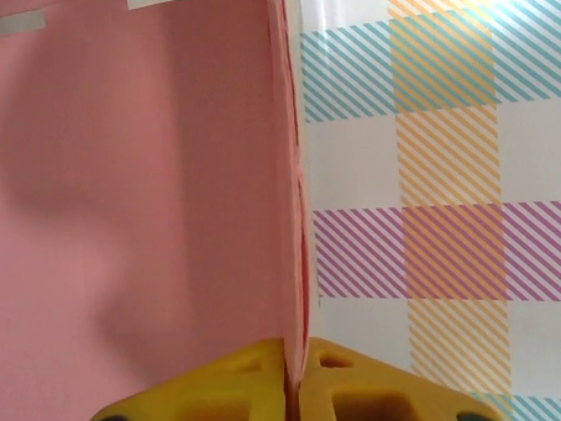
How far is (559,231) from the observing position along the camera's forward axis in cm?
41.2

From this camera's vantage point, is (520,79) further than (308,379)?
Yes

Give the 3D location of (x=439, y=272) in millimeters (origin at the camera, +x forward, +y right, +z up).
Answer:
(451, 147, -57)

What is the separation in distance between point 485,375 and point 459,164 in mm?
194

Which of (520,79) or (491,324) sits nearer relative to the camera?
(520,79)

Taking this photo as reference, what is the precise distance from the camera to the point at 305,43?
1.519ft

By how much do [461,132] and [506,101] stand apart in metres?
0.04

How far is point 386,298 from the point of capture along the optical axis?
470 millimetres

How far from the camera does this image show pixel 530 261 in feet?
1.39

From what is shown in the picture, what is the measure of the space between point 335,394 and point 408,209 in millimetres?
399

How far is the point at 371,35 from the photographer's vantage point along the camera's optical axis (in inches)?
17.45

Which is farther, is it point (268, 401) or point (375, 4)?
point (375, 4)

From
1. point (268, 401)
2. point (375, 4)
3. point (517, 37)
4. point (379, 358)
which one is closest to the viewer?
point (268, 401)

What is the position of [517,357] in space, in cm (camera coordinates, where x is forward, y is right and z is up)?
(43.6, 21.1, -13.1)

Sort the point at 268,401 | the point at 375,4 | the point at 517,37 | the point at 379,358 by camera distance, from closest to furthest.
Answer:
the point at 268,401 → the point at 517,37 → the point at 375,4 → the point at 379,358

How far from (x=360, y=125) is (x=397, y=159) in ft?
0.16

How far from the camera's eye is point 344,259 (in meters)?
0.48

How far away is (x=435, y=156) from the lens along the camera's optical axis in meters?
0.44

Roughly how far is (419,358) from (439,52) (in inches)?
11.23

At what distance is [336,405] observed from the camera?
72mm

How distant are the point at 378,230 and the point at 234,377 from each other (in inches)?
15.79

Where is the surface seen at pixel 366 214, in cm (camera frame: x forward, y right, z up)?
(46.6, 8.2, -0.3)

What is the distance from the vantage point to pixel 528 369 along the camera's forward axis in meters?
0.43
